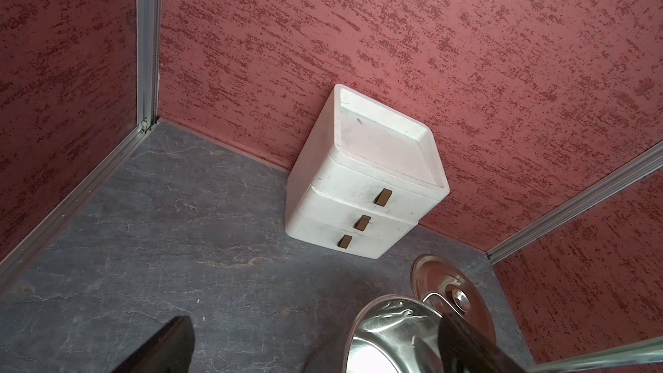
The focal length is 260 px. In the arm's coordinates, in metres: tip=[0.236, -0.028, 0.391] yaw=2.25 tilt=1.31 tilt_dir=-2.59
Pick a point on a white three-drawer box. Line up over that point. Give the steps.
White three-drawer box: at (368, 181)
Spot straight below the gripper: below the image
Gap right in the image ≈ 0.187 m
Gap up in the image ≈ 0.314 m
Image right, in the arm's axes = (cos(yaw), sin(yaw)) = (cos(2.25), sin(2.25)) = (-0.628, 0.778)
Image up, in the arm's axes = (-sin(yaw), cos(yaw)) = (-0.778, -0.628)
Move = gap right * image right + gap up * image up = 0.187 * (-0.628, 0.778) + 0.314 * (-0.778, -0.628) = (-0.362, -0.052) m
New position = tip + move = (0.236, -0.028) + (-0.362, -0.052) = (-0.126, -0.080) m
Distance to move = sqrt((-0.362)^2 + (-0.052)^2) = 0.366 m
Lined up before the move (within 0.02 m)? 0.366 >= 0.02, so no
